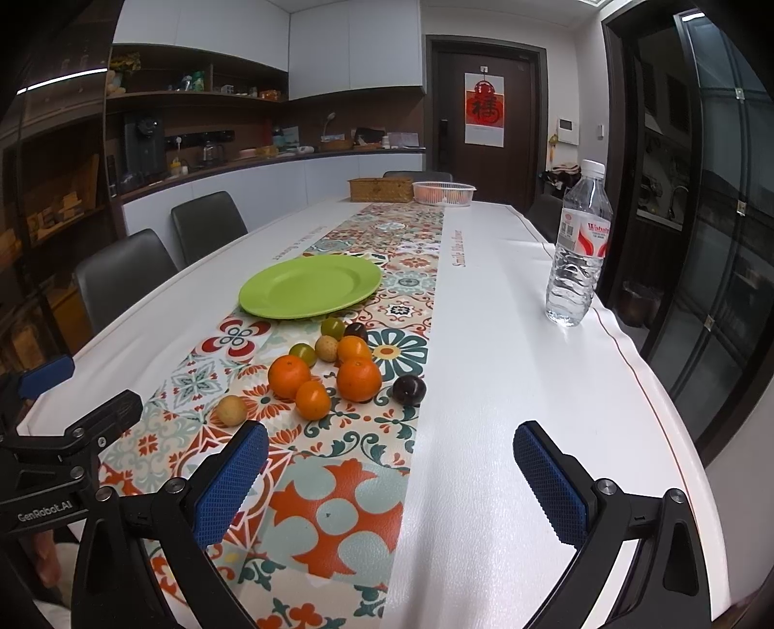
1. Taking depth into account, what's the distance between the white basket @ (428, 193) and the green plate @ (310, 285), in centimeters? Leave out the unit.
80.3
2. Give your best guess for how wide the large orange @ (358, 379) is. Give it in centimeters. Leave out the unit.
3.8
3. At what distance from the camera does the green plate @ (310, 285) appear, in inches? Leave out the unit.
17.6
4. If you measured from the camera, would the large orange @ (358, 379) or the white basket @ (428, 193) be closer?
large orange
